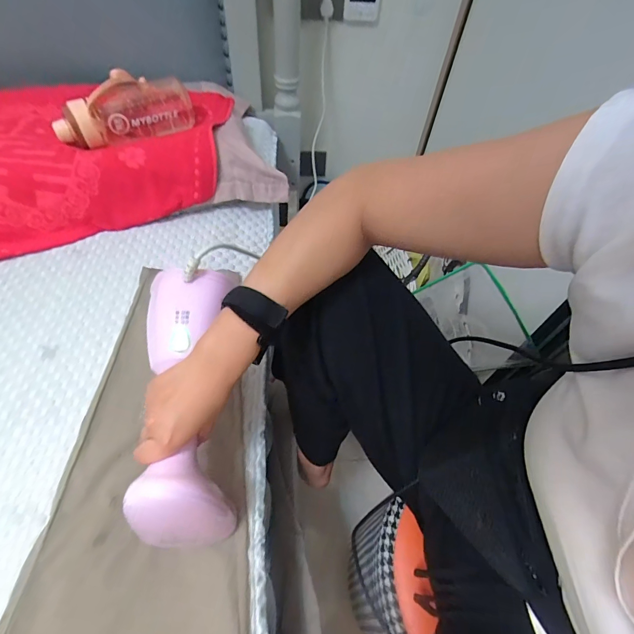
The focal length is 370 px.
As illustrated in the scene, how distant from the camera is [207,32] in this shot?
0.741 meters

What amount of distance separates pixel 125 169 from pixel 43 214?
0.149 metres

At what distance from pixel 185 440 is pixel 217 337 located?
10.0 centimetres

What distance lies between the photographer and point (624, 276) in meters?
0.190

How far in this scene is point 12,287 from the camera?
1.854 feet

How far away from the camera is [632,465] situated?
20.0 centimetres

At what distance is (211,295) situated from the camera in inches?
15.66

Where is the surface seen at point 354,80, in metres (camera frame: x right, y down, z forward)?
(0.090, -0.574, 0.894)

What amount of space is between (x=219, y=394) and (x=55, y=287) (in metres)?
0.406

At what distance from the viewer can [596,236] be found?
7.79 inches

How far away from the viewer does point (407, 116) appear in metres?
1.261

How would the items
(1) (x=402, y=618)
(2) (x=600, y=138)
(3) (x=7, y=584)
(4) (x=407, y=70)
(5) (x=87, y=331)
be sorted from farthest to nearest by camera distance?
(4) (x=407, y=70) > (5) (x=87, y=331) > (1) (x=402, y=618) > (3) (x=7, y=584) > (2) (x=600, y=138)

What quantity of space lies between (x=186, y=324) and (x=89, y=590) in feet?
0.915

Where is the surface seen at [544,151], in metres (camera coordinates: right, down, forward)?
(0.138, -0.100, 0.224)

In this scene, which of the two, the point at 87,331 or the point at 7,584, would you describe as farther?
the point at 87,331

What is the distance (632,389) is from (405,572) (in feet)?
1.293

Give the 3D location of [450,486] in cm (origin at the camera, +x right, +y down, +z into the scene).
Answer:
(13.6, 17.3, 37.5)

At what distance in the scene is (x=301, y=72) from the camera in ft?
2.663

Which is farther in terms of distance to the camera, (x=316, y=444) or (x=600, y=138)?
(x=316, y=444)

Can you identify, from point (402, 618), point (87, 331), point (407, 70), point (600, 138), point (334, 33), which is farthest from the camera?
point (407, 70)

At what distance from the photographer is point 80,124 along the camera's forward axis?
58.3cm

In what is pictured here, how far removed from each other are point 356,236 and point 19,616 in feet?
1.561
